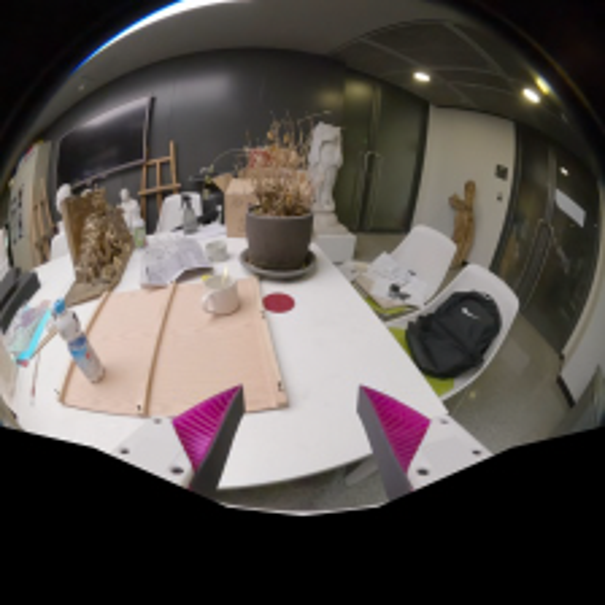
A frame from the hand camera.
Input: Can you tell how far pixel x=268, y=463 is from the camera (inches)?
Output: 12.0 in
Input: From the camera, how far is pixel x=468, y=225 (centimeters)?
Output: 257.6 cm
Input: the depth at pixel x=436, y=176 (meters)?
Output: 3.067 m
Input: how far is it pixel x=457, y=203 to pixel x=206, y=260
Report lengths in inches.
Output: 132.7 in
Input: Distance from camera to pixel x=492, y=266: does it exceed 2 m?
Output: yep
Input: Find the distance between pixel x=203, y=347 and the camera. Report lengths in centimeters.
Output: 49.1 cm
